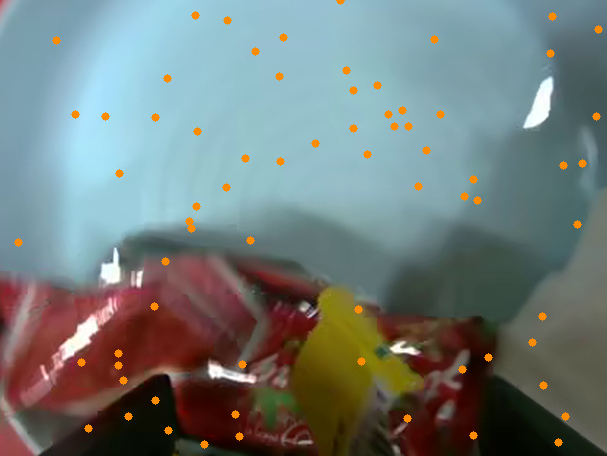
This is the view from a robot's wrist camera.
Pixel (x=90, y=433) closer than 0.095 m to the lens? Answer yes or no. yes
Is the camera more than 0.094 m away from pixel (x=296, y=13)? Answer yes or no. yes
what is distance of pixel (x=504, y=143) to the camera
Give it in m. approximately 0.137 m
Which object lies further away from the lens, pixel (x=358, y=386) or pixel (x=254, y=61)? pixel (x=254, y=61)
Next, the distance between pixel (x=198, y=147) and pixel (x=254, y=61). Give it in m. approximately 0.028 m
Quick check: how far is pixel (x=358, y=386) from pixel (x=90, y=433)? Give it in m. approximately 0.045 m
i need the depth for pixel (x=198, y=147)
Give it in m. approximately 0.129 m
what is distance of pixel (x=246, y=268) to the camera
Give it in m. approximately 0.097 m
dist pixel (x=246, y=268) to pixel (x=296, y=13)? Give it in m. approximately 0.074 m
